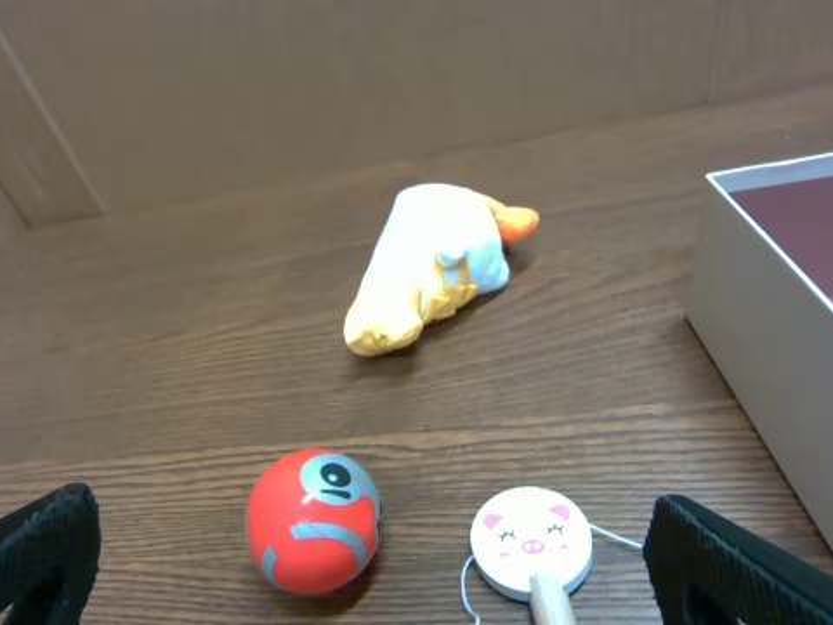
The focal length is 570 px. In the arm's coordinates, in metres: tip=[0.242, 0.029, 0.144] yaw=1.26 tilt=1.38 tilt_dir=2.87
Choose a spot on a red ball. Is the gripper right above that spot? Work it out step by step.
Red ball: pixel (314, 504)
Where the gripper would land: below the picture
Error right in the picture ≈ -0.045 m
Error up in the picture ≈ 0.076 m
Picture right, in the arm's axes = (cos(yaw), sin(yaw)) = (cos(1.26), sin(1.26)) = (0.306, 0.952)
Picture up, in the arm's axes = (-sin(yaw), cos(yaw)) = (-0.952, 0.306)
Move = error right × picture right + error up × picture up = -0.045 × (0.306, 0.952) + 0.076 × (-0.952, 0.306) = (-0.086, -0.020) m
Goal = tip + move = (0.242, 0.029) + (-0.086, -0.020) = (0.156, 0.009) m
Distance to move = √((-0.086)² + (-0.020)²) = 0.088 m
Lined up (within 0.02 m)? 0.088 ≥ 0.02, so no
